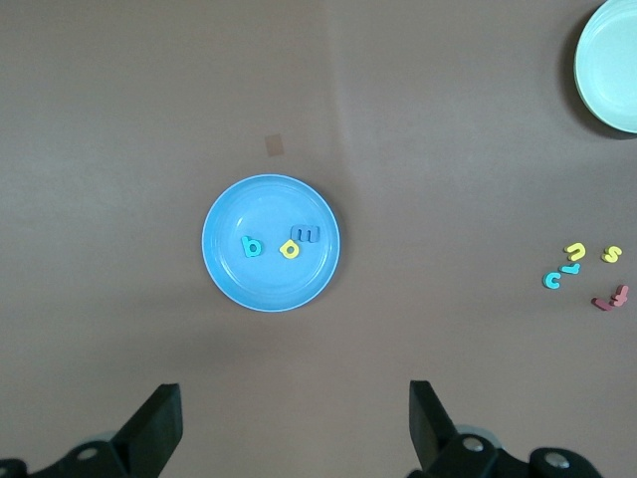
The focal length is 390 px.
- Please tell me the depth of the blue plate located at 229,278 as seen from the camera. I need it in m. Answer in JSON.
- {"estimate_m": 0.571}
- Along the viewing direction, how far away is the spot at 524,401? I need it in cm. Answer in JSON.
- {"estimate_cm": 59.4}
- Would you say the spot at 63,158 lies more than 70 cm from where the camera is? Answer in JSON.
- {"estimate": false}
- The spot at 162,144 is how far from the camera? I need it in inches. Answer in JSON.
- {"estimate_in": 22.2}
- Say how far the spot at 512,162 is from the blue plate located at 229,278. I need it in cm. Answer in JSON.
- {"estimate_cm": 44.9}
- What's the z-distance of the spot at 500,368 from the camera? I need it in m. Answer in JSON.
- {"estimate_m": 0.590}
